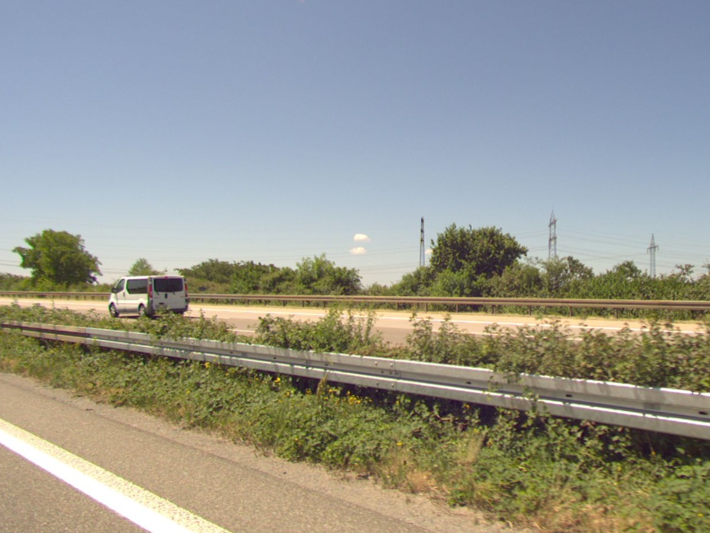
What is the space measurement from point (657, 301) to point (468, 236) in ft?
36.0

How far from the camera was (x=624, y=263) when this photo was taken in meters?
26.1

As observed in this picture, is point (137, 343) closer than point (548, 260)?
Yes

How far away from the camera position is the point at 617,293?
2526 centimetres

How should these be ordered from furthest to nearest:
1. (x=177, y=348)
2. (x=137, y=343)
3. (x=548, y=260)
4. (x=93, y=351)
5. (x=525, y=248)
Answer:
(x=525, y=248) → (x=548, y=260) → (x=93, y=351) → (x=137, y=343) → (x=177, y=348)

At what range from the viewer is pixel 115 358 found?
35.5 ft

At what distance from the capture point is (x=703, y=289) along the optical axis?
74.5ft

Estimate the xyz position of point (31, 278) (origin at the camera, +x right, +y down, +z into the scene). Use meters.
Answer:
(-39.66, 1.51, 79.62)

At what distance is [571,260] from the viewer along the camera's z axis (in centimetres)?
2777

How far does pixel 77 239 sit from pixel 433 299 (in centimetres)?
5940

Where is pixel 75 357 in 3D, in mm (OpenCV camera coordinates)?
(-5100, 1632, 11743)

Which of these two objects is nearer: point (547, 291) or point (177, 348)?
point (177, 348)

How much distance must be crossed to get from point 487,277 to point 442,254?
285 centimetres

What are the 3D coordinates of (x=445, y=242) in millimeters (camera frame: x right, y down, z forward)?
(5000, -1273, 32179)

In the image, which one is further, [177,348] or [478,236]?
[478,236]

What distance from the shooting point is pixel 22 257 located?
77201 mm

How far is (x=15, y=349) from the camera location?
13.5 meters

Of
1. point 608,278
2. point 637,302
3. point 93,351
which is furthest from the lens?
point 608,278

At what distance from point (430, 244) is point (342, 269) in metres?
8.25

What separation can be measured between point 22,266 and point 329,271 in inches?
2147

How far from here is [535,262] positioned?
3094 cm

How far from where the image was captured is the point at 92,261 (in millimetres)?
77002

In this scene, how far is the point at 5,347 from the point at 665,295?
22.5 m
